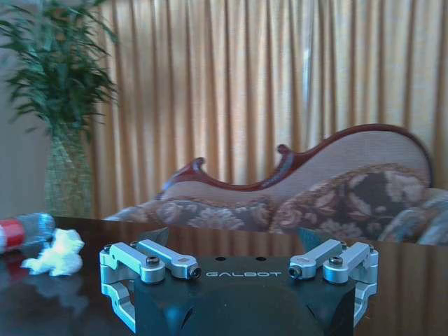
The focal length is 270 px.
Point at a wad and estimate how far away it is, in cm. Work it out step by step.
Location: (56, 254)
Opposite edges: (43, 273), (80, 236)
Span in the image = √((80 - 43)² + (273 - 236)²) = 52 px
Physical span ≈ 8.0 cm
Distance from the camera = focal length × physical span / span in the image = 270 × 8.0 / 52 = 41.5 cm
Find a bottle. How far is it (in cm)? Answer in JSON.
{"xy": [25, 229], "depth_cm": 52.4}
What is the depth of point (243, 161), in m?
2.32
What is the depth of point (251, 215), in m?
1.54
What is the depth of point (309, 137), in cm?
215.3
